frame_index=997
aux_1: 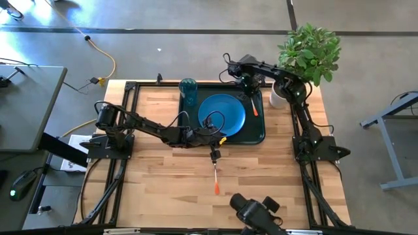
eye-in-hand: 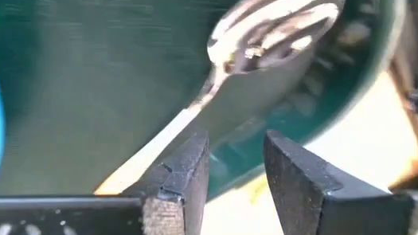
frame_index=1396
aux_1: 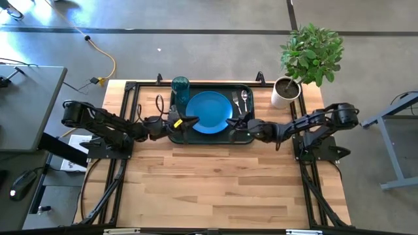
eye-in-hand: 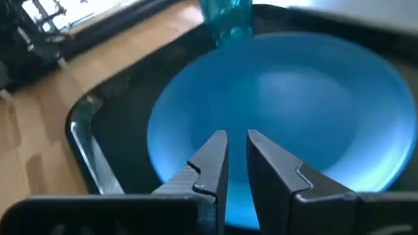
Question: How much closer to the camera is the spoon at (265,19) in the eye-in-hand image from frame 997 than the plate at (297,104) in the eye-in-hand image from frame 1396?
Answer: 18 cm

